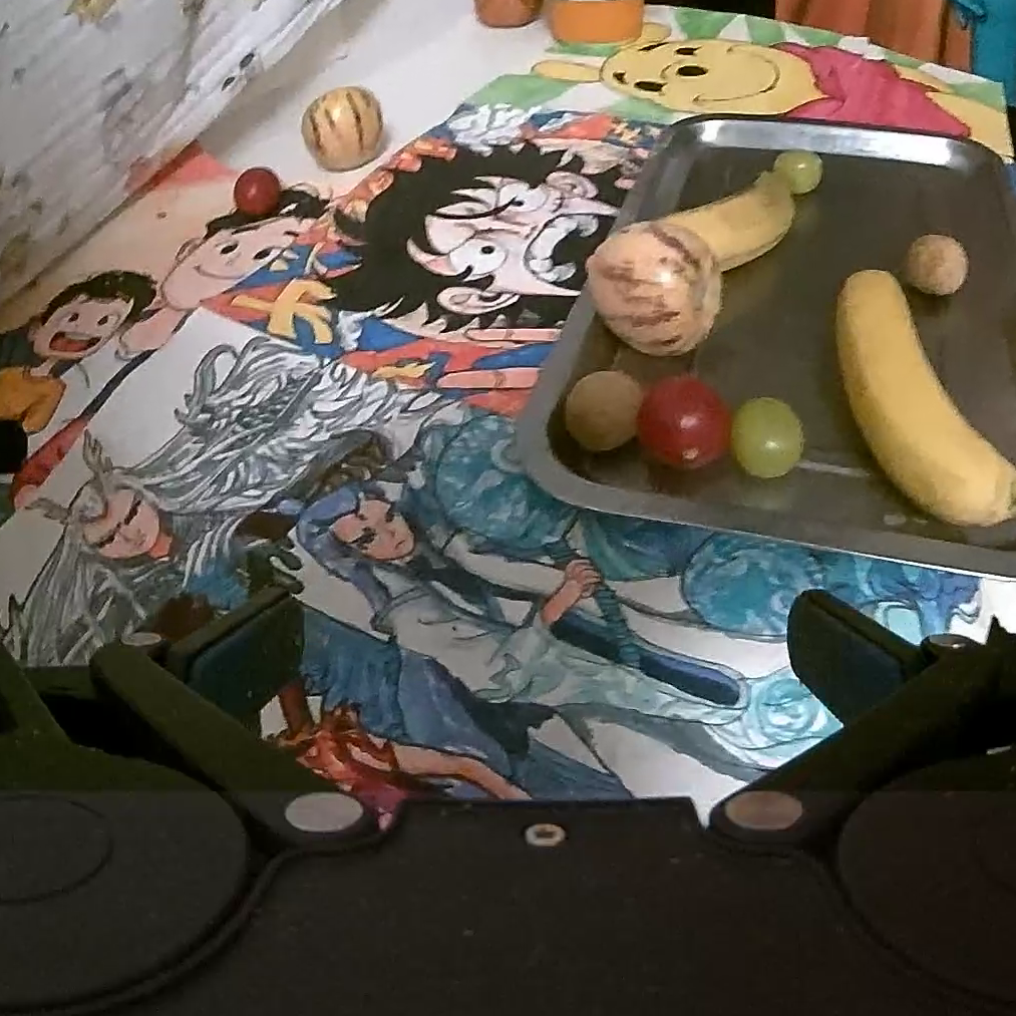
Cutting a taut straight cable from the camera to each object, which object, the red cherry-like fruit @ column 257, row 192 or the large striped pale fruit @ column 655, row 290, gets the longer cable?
the red cherry-like fruit

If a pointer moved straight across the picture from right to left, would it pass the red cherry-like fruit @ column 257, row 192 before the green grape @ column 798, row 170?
no

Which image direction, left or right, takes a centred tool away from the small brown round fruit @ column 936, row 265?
left

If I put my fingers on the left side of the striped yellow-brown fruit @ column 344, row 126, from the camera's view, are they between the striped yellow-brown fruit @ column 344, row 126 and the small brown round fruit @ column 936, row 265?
no

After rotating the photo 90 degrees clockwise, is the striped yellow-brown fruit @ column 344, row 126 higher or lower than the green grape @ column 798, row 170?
higher

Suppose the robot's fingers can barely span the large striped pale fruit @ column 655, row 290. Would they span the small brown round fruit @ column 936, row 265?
yes

